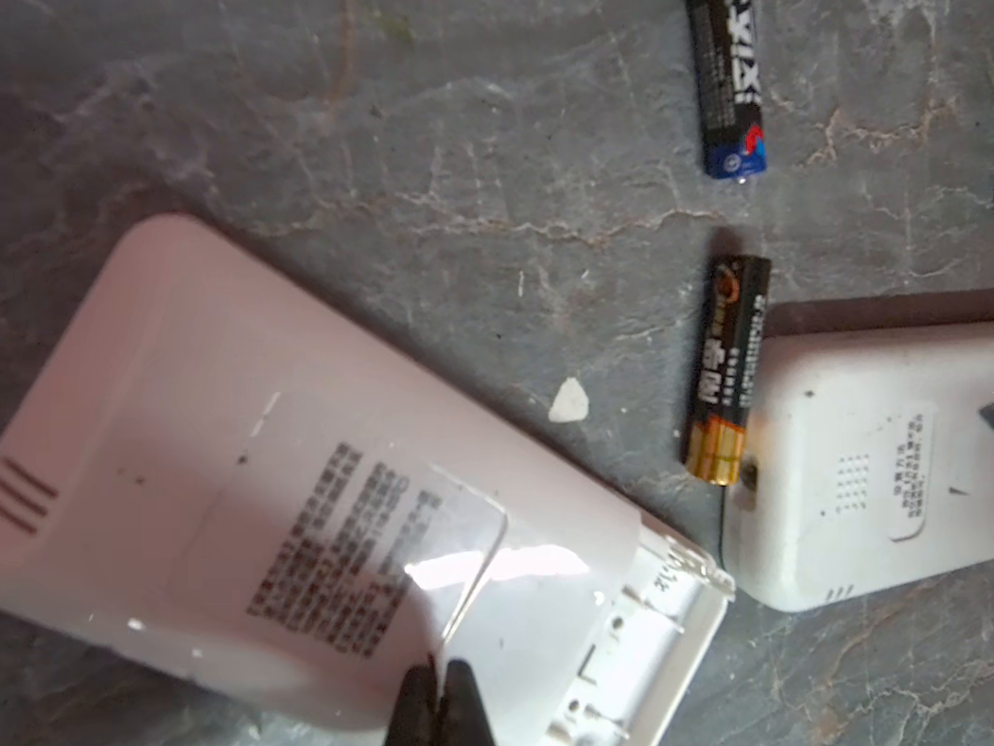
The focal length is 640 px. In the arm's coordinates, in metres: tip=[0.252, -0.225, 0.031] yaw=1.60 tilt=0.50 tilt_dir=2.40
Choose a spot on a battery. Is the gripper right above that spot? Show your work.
Battery: pixel (738, 274)
Going straight down, the gripper lands at: (385, 621)
Offset right in the picture ≈ 0.069 m
Offset up in the picture ≈ 0.058 m
Picture right, in the arm's axes = (cos(yaw), sin(yaw)) = (cos(1.60), sin(1.60)) = (-0.029, 1.000)
Picture up, in the arm's axes = (-sin(yaw), cos(yaw)) = (-1.000, -0.029)
Move = offset right × picture right + offset up × picture up = 0.069 × (-0.029, 1.000) + 0.058 × (-1.000, -0.029) = (-0.060, 0.067) m
Goal = tip + move = (0.252, -0.225) + (-0.060, 0.067) = (0.192, -0.158) m
Distance to move = √((-0.060)² + 0.067²) = 0.090 m
Lined up (within 0.02 m)? 0.090 ≥ 0.02, so no
